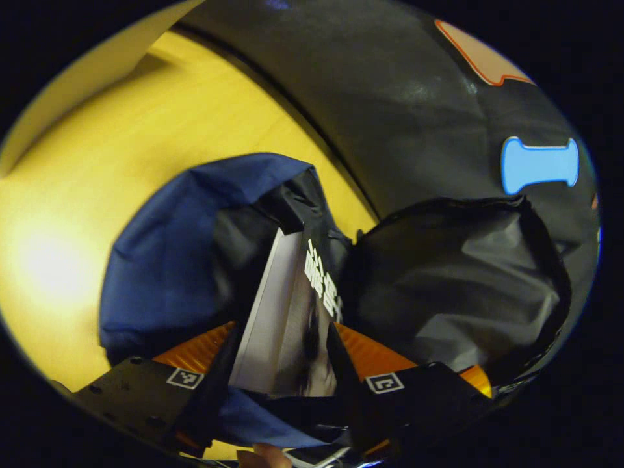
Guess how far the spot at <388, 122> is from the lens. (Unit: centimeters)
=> Looks like 26.5 cm.
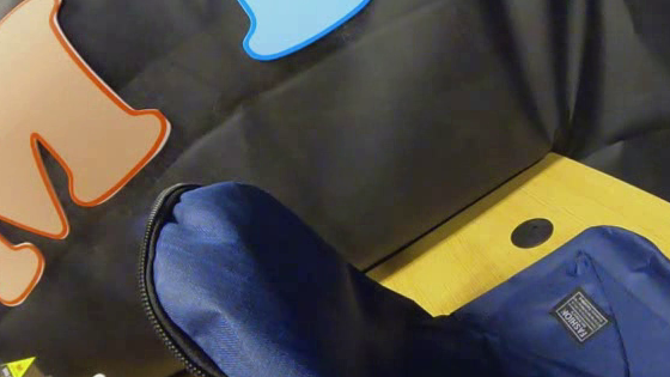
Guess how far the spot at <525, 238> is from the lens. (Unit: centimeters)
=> Looks like 39.6 cm.
